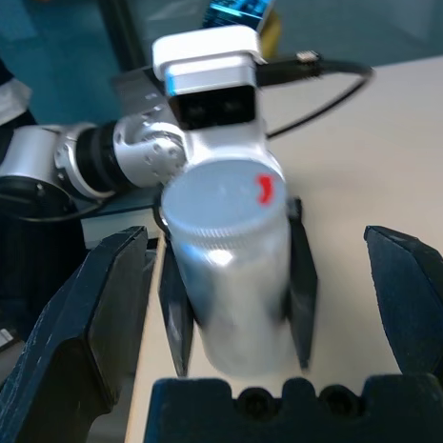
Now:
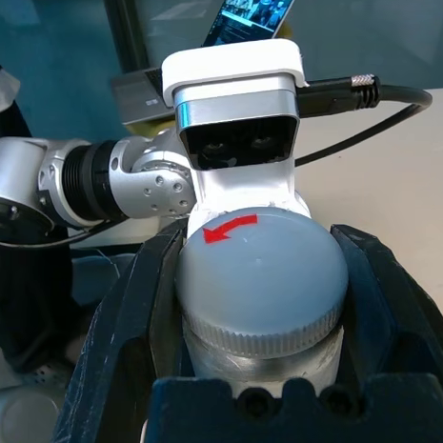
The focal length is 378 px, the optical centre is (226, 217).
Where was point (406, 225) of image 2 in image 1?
[394, 184]
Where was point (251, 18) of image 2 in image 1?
[239, 8]
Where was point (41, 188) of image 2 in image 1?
[58, 166]
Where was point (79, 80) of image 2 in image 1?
[81, 85]
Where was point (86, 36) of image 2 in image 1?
[85, 42]
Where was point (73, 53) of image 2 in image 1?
[74, 60]
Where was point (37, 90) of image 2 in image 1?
[42, 97]
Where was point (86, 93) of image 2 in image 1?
[89, 97]
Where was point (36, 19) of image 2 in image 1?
[34, 32]
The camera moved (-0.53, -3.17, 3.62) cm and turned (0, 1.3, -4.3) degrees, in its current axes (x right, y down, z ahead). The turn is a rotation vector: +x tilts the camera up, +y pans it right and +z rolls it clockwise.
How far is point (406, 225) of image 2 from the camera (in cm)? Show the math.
In image 1: (394, 184)
Lens distortion: small
Corrected for the turn = (394, 184) rotated by (0, -1.3, 4.3) degrees = (386, 197)
Disparity in y = 197 - 225 = -28 px
Pixels from centre = 197 - 217 = -20 px
Depth = (focal length · move down - pixels from centre · move ahead) / disparity = (378 · (-3.17) - (-20) · 3.62) / (-28) = (-1198.26 - (-72.4)) / (-28) = -1125.86 / (-28) = 40.2 cm
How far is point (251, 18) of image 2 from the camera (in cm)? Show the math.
In image 1: (239, 8)
Lens distortion: small
Corrected for the turn = (239, 8) rotated by (0, -1.3, 4.3) degrees = (246, 9)
Disparity in y = 9 - 18 = -9 px, too small to triangulate
Depth by eye ≈ 53.9 cm
